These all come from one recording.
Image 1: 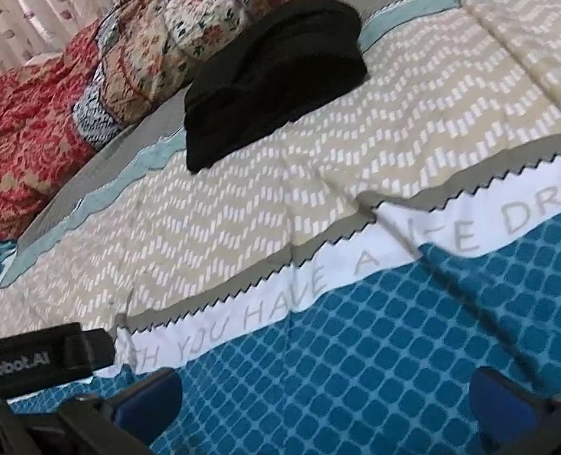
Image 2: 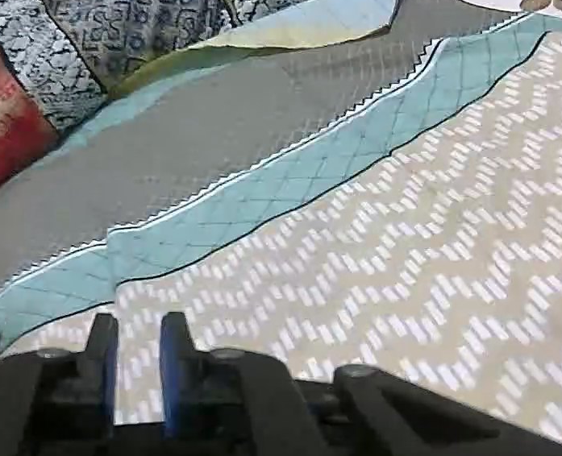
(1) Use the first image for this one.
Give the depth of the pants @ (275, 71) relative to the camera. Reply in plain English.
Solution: The pants @ (275, 71) lies at roughly 410mm from the camera.
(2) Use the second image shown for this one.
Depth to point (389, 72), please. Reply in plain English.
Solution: The camera is separated from point (389, 72) by 499mm.
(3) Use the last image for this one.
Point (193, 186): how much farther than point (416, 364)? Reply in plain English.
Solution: Depth-wise, point (193, 186) exceeds point (416, 364) by 210mm.
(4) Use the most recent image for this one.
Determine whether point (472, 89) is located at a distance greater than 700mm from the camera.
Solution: No.
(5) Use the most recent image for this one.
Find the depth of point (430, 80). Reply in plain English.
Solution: Looking through the camera, point (430, 80) is about 457mm away.
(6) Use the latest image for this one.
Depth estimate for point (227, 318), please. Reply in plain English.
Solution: The distance between the lens and point (227, 318) is 337mm.
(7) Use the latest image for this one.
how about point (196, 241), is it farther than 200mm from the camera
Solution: Yes.
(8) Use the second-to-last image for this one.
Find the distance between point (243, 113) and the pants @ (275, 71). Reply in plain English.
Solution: The 3D distance between point (243, 113) and the pants @ (275, 71) comes to 57mm.
